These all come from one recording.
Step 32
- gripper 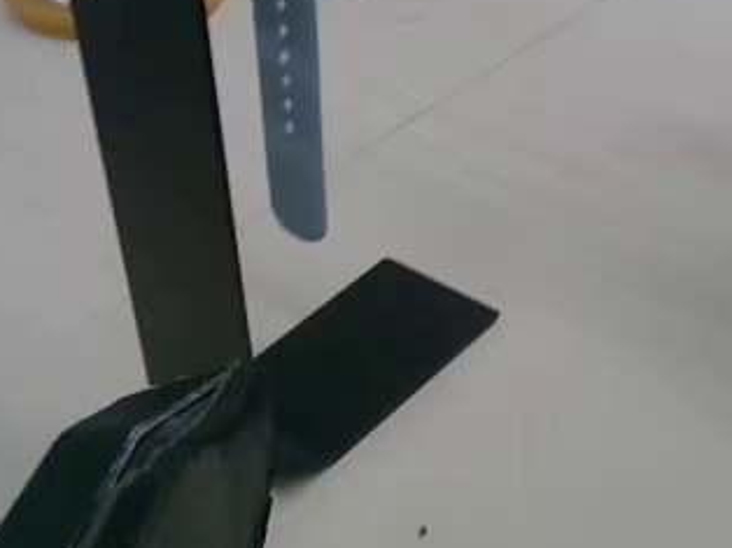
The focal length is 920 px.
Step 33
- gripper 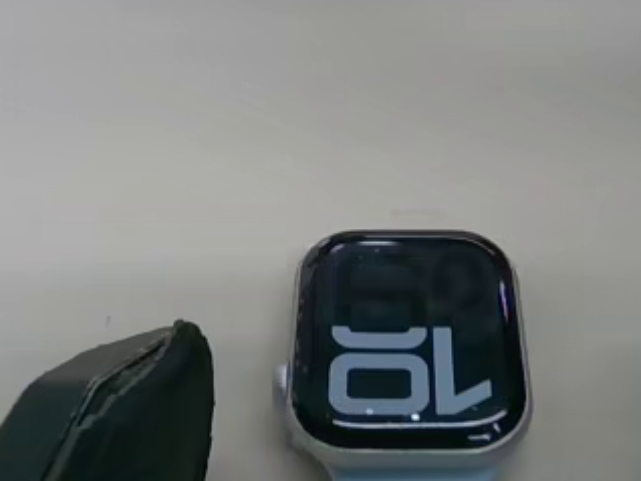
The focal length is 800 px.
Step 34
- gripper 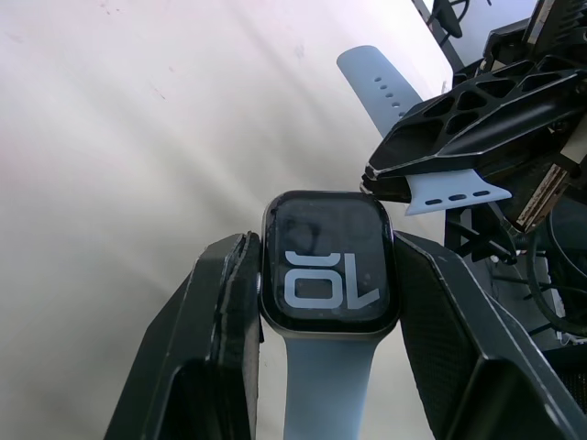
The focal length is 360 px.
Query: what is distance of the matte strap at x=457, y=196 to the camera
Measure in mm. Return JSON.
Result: {"estimate_mm": 95}
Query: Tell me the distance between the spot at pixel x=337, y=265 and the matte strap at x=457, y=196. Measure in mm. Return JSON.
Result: {"estimate_mm": 37}
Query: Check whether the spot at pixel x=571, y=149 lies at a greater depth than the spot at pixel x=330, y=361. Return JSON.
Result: {"estimate": true}
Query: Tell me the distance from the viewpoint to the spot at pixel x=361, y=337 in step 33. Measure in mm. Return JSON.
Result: {"estimate_mm": 121}
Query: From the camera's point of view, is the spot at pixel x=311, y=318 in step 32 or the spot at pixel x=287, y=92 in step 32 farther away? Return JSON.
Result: {"estimate": "spot at pixel x=311, y=318 in step 32"}
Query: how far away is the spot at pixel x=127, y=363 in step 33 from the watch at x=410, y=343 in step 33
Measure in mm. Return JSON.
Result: {"estimate_mm": 50}
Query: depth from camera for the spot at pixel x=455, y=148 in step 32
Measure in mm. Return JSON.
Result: {"estimate_mm": 429}
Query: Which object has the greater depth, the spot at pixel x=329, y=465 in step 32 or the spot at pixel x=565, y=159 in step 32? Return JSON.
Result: {"estimate": "spot at pixel x=565, y=159 in step 32"}
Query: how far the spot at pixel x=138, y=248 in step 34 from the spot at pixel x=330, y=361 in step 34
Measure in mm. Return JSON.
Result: {"estimate_mm": 75}
